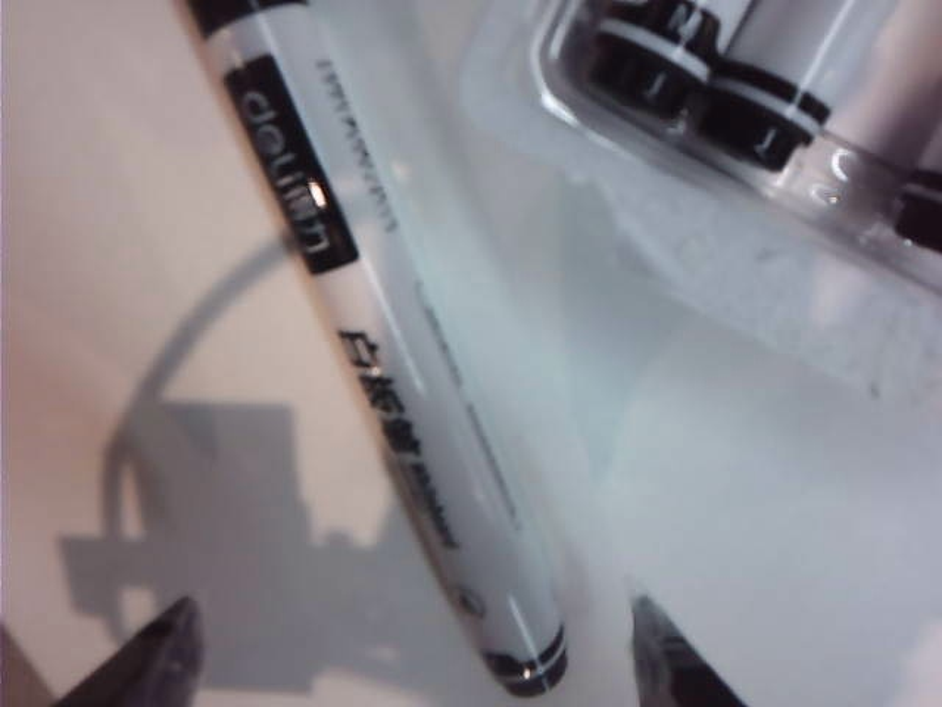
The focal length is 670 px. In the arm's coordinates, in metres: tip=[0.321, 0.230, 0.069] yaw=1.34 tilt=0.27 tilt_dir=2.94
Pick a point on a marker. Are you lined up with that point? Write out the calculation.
Marker: at (270, 58)
Going straight down, the gripper lands at: (426, 560)
Error right in the image ≈ -0.018 m
Error up in the image ≈ 0.074 m
Image right, in the arm's axes = (cos(yaw), sin(yaw)) = (cos(1.34), sin(1.34)) = (0.229, 0.973)
Image up, in the arm's axes = (-sin(yaw), cos(yaw)) = (-0.973, 0.229)
Move = error right × image right + error up × image up = -0.018 × (0.229, 0.973) + 0.074 × (-0.973, 0.229) = (-0.076, -0.001) m
Goal = tip + move = (0.321, 0.230) + (-0.076, -0.001) = (0.245, 0.229) m
Length of the move = √((-0.076)² + (-0.001)²) = 0.076 m
Lined up (within 0.02 m)? 0.076 ≥ 0.02, so no
